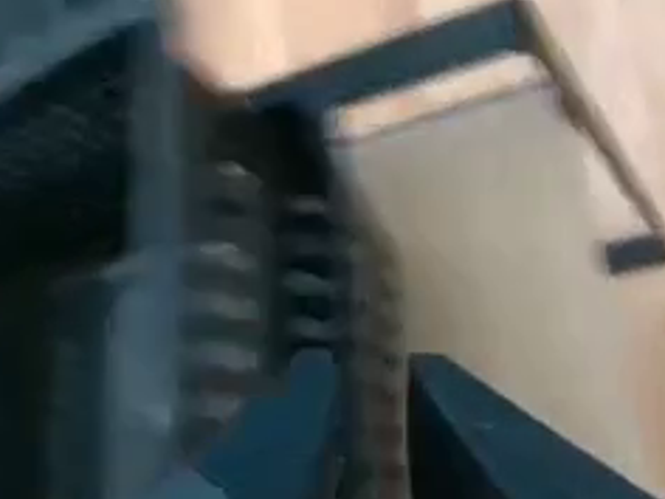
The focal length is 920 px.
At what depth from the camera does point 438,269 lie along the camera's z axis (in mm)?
190

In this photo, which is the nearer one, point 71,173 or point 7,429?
point 71,173

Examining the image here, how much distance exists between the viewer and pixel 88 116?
168 mm

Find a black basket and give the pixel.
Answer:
(23, 325)

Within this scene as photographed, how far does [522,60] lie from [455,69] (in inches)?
0.96

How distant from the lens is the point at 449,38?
17.3 cm

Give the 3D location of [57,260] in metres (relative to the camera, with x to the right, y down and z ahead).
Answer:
(-0.066, 0.003, 0.217)

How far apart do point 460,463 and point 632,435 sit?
9.1 cm

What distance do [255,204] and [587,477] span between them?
0.082 metres

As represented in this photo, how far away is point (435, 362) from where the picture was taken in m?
0.102

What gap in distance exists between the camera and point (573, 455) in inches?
3.03

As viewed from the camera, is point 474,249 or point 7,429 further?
point 7,429

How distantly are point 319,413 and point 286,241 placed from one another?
6.5 cm

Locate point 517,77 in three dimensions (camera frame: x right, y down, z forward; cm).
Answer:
(3.8, -3.6, 19.1)

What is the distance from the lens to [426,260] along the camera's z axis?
192mm

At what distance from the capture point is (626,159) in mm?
321

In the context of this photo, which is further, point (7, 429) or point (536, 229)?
point (7, 429)

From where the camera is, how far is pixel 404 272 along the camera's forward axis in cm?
19.4
